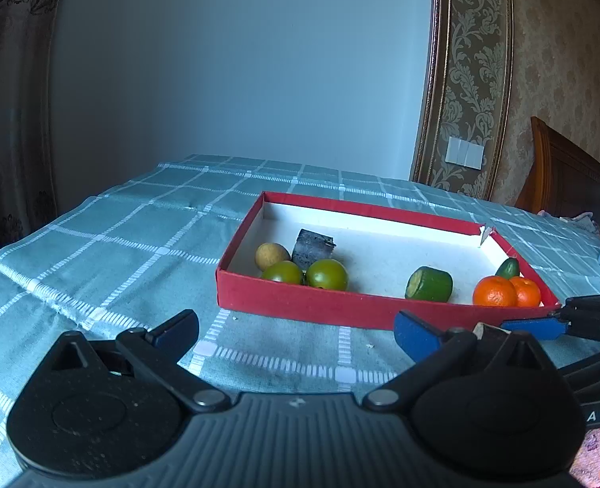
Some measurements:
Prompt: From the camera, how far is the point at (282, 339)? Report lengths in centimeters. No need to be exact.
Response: The point at (282, 339) sits about 20 cm away.

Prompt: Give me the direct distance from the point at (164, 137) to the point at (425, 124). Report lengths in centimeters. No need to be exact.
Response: Best guess: 81 cm.

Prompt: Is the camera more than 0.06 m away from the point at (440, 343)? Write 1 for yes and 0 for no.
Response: 1

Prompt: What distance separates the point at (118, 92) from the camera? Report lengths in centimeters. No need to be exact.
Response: Roughly 70 cm from the viewpoint.

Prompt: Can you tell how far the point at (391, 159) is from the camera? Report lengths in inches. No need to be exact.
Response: Around 37 in.

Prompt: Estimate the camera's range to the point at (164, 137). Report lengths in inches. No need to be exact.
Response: I'd estimate 32 in.

